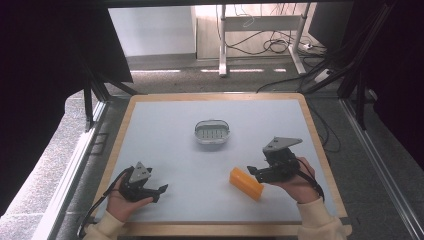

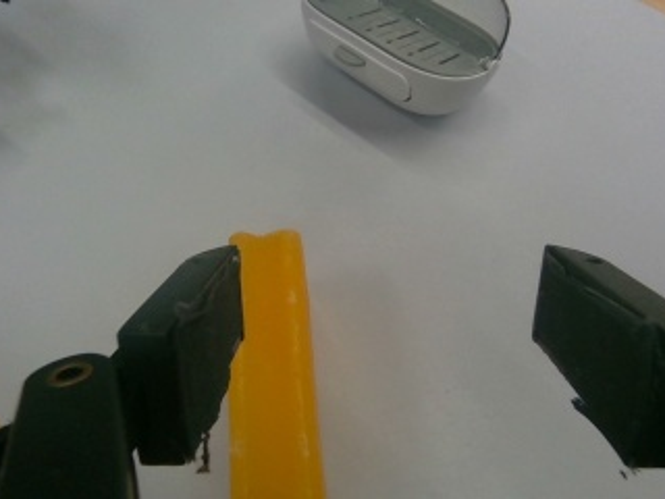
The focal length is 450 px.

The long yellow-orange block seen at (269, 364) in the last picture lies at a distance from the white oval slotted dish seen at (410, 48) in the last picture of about 20.5 cm.
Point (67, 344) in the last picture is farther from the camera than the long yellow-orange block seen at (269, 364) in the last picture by 5.3 cm.
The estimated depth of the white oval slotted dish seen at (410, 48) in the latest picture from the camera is 27.2 cm.
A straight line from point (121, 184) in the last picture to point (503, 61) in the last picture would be 27.4 cm long.
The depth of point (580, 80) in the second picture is 31.3 cm.
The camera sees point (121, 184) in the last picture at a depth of 27.7 cm.
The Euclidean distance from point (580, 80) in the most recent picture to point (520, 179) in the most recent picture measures 10.6 cm.
